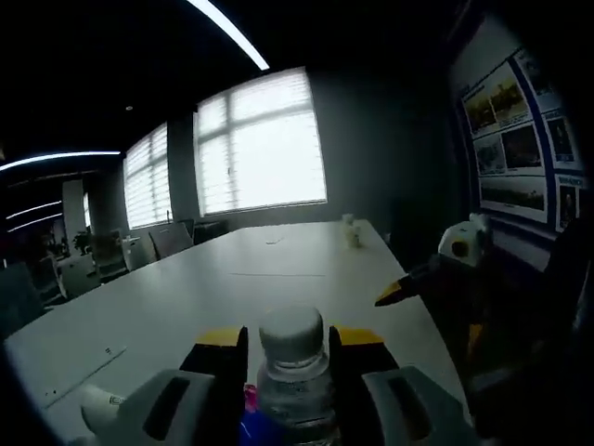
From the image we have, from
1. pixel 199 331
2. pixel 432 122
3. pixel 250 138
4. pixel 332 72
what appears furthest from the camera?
pixel 250 138

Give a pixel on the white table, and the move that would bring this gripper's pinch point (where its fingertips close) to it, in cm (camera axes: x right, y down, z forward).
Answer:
(278,279), offset (-3.9, 7.8, 45.0)

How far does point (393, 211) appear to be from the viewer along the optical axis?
1.839 meters

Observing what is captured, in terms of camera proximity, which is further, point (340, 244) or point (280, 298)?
point (340, 244)

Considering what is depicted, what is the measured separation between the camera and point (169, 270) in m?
0.732

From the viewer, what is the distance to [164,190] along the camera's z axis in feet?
9.110

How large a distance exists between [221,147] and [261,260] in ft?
7.241

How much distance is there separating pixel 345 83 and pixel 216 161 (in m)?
1.938

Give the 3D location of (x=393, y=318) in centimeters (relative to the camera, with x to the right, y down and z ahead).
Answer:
(19.1, 15.5, 31.2)

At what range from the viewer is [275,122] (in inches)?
82.25

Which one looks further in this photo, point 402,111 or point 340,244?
point 402,111

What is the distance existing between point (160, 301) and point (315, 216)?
6.101ft

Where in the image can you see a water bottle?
[293,372]

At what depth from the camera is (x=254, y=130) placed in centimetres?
218.0

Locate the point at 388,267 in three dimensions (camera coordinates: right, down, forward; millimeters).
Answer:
(293, 96, 548)

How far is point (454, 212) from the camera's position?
157.6cm

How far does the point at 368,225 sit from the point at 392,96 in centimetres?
159.7

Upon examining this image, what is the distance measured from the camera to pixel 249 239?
48.07 inches

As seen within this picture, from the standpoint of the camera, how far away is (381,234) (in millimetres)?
1955
